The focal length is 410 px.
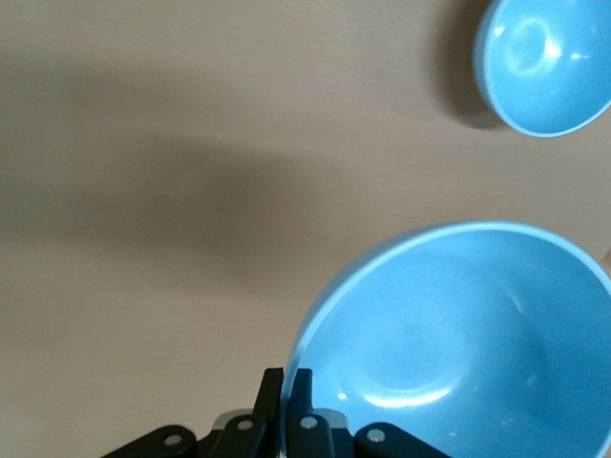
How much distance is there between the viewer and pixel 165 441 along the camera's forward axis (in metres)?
0.107

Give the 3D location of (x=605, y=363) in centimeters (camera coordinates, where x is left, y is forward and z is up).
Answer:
(-11.1, 14.6, -5.0)

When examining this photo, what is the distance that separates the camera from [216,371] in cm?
43.0

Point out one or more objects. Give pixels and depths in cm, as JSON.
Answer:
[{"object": "blue bowl", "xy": [467, 359], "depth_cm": 17.9}]

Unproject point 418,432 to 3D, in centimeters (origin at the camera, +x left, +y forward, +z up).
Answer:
(-5.1, 17.8, -9.1)

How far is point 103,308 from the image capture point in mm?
380

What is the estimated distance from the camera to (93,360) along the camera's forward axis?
15.74 inches

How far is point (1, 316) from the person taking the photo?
1.202 feet

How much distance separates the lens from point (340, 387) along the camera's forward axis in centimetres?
17.4

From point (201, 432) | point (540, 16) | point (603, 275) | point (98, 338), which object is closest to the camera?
point (603, 275)

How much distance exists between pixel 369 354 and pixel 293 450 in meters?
0.079

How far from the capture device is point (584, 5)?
0.318 m

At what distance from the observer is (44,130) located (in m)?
0.314

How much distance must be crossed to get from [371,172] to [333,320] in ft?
0.756

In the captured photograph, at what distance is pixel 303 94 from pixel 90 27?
16.1 cm

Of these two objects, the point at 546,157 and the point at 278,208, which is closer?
the point at 278,208

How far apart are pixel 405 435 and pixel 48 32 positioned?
1.108 ft
